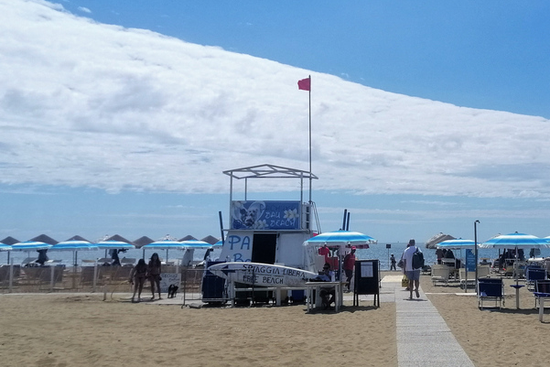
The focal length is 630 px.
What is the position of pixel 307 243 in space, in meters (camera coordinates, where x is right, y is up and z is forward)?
(0.87, -1.65, 17.06)

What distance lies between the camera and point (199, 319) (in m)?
13.8

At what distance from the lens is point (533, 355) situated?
8.79m

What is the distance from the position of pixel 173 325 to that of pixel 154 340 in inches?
79.5

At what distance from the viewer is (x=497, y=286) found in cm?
1401

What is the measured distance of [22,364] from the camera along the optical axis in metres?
8.96

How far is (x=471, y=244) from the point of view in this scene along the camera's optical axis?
26.8 metres

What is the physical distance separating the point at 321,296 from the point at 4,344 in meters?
7.35

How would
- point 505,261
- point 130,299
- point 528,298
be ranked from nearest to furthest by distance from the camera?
point 528,298, point 130,299, point 505,261

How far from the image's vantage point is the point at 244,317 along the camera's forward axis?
1421 centimetres

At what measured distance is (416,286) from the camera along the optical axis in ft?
56.5

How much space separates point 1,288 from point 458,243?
18.6 meters

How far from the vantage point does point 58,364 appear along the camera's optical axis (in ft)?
29.2

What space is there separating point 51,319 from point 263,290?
5.55 meters

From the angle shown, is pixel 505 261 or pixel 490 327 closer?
pixel 490 327

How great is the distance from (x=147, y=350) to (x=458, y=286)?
52.7 feet

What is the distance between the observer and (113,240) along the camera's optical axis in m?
33.9

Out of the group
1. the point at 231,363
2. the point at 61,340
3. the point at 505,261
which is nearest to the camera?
the point at 231,363

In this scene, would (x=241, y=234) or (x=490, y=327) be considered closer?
(x=490, y=327)

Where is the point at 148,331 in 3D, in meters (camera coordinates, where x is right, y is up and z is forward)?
(-2.37, -2.79, 11.94)

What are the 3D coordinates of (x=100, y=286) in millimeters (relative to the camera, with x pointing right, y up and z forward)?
(-6622, -3930, 24149)

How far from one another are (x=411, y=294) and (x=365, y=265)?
2071mm

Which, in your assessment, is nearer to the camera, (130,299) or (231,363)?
(231,363)
